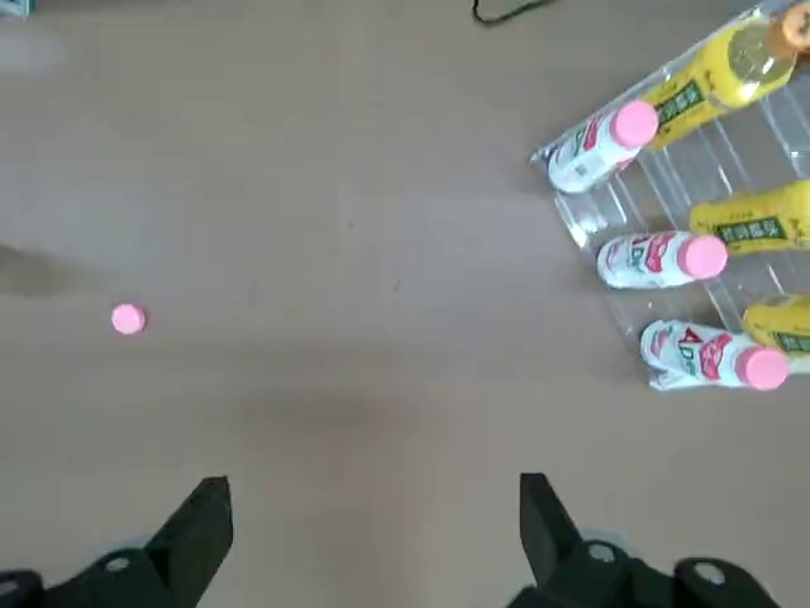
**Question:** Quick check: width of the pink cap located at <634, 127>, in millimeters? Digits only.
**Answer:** 40

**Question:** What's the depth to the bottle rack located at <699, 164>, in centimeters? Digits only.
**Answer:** 57.9

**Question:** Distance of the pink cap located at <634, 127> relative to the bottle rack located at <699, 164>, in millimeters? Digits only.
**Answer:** 191

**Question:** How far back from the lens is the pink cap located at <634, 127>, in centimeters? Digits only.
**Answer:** 44.7

